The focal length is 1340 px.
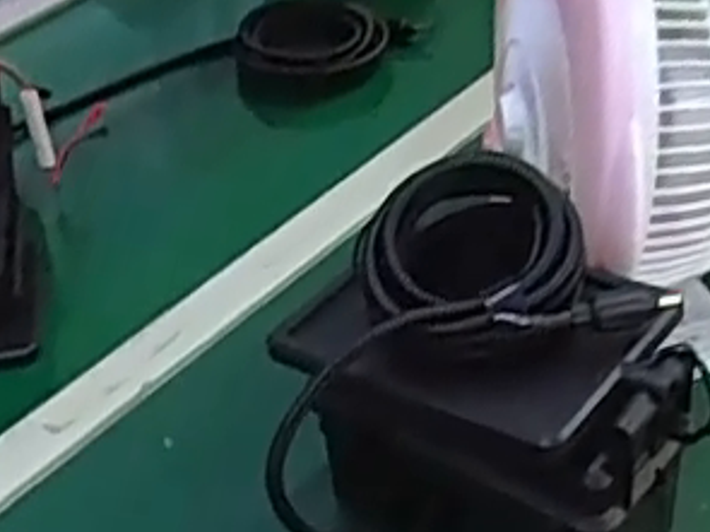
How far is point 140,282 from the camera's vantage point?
1.035 m

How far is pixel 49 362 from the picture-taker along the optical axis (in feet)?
3.277

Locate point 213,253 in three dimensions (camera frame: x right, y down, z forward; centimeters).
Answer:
(-11.0, -0.9, 105.2)

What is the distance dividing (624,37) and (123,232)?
17.48 inches

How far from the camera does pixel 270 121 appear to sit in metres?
0.997

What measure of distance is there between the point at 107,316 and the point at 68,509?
0.324 metres

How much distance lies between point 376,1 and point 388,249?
49.2 cm

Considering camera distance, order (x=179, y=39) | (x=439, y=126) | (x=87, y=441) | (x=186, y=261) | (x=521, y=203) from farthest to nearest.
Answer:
(x=179, y=39)
(x=186, y=261)
(x=439, y=126)
(x=87, y=441)
(x=521, y=203)

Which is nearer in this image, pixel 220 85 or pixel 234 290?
pixel 234 290

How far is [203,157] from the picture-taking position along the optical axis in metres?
1.000

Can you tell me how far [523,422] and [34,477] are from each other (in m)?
0.295

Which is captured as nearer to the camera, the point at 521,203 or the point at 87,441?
the point at 521,203

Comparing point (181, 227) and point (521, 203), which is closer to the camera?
point (521, 203)

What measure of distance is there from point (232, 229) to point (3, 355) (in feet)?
0.941

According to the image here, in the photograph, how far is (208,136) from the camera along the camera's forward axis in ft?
3.272

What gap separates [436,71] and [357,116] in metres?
0.094

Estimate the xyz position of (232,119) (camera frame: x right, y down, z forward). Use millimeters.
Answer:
(-90, -108, 994)

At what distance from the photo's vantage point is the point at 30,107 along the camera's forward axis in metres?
0.933

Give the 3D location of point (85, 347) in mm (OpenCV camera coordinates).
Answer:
(-197, 60, 991)

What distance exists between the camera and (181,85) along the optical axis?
100.2 cm

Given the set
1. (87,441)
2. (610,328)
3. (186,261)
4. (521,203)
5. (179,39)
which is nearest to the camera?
(610,328)

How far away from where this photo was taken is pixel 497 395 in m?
0.577

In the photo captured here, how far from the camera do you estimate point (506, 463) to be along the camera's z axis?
1.865 feet
